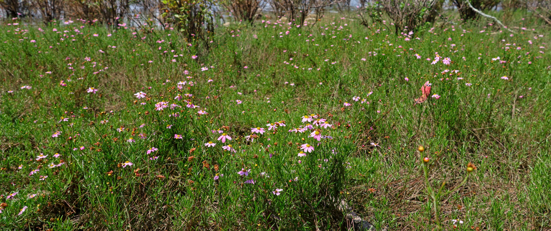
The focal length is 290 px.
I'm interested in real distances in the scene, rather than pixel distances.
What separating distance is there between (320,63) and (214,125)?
2.39m

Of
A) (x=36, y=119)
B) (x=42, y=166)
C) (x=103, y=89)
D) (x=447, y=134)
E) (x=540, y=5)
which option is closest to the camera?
(x=42, y=166)

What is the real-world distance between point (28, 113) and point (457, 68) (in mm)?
5653

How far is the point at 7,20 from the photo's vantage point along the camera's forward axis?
8734 mm

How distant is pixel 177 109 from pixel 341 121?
1.66m

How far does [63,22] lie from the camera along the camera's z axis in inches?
331

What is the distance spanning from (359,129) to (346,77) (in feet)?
4.52

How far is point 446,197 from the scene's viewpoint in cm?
240

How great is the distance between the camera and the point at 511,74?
4242 millimetres

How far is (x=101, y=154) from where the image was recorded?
6.72 ft

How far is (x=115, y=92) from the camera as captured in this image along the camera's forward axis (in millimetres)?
4328

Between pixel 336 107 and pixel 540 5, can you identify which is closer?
pixel 336 107

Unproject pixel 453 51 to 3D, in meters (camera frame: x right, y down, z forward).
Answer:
(3.11, -1.12, 5.10)

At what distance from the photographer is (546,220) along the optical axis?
6.61 feet

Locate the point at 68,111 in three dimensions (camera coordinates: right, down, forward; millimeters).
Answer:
(-2610, -56, 3682)

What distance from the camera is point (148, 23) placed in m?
5.96

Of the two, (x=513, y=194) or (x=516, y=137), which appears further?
(x=516, y=137)

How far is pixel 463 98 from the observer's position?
316 cm

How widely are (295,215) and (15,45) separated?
6.16 metres

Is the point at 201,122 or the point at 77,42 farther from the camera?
the point at 77,42

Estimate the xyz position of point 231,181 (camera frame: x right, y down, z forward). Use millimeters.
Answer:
(-289, 427, 1900)

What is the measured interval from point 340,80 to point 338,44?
5.52ft

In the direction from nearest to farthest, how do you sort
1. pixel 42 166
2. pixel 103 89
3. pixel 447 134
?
pixel 42 166
pixel 447 134
pixel 103 89
